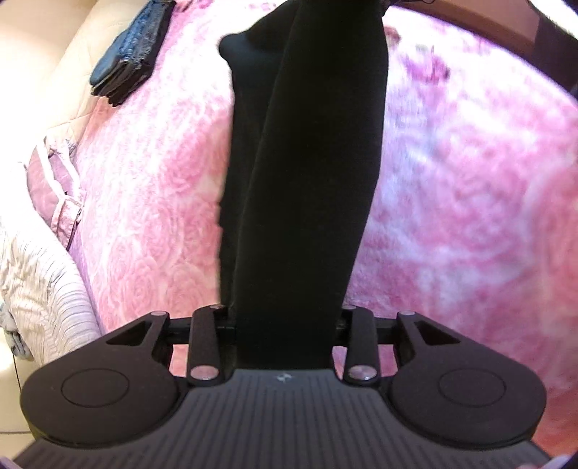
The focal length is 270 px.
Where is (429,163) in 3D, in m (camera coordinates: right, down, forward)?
(0.122, -0.064, 0.205)

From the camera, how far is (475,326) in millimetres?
180

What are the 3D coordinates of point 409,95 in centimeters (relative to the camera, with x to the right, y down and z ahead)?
(11.5, -13.5, 21.3)

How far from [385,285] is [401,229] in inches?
1.99

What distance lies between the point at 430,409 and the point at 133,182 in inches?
22.91

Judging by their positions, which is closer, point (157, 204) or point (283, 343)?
point (283, 343)

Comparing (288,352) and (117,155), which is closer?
(288,352)

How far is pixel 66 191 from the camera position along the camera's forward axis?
2.172ft

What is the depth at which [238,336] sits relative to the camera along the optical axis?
9.7cm

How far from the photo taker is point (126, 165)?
514 mm

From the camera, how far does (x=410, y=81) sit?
0.700 ft

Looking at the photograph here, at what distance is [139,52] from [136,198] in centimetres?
40.2

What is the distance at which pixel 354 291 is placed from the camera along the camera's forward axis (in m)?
0.233

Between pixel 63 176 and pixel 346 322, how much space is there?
105.3 cm

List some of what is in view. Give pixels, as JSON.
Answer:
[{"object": "black garment", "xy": [303, 188]}]

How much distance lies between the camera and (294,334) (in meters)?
0.094

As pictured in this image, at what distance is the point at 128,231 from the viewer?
1.548 ft

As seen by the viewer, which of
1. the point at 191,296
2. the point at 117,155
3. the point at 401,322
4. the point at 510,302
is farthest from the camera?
the point at 117,155
